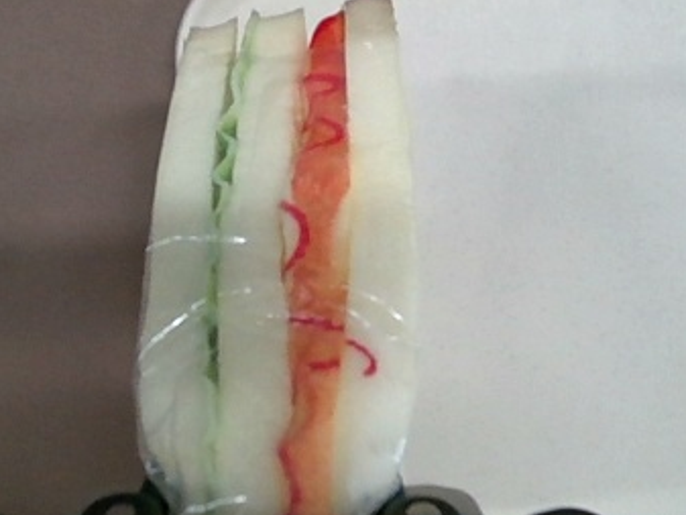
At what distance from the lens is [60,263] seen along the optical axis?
0.906 ft

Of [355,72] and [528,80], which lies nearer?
[355,72]

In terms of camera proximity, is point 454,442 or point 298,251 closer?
point 298,251

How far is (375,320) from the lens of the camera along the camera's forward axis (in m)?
0.120

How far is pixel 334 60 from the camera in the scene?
13.9cm

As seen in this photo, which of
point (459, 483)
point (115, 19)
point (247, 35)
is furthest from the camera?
point (459, 483)

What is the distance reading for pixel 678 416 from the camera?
28.2 centimetres

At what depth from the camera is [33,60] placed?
266mm

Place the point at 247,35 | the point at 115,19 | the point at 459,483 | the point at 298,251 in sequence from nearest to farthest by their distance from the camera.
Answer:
the point at 298,251, the point at 247,35, the point at 115,19, the point at 459,483

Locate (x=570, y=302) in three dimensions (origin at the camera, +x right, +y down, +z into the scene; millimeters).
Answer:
(79, 15, 276)

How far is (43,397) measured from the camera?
283mm

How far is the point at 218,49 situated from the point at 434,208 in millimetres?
139

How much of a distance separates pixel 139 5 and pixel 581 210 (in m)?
0.167

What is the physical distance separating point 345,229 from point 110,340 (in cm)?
17.9

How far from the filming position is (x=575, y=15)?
0.261 meters

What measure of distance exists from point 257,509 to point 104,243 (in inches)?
7.16

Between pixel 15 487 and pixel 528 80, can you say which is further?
pixel 15 487

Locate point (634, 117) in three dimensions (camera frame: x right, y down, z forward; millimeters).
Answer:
(100, -48, 266)

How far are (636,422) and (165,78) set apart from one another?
20.3 centimetres

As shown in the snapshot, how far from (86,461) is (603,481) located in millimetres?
183

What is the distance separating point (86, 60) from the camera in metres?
0.266

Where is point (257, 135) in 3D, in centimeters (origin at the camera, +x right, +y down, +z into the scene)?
(-1.4, -2.1, 13.1)

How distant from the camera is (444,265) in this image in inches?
10.77
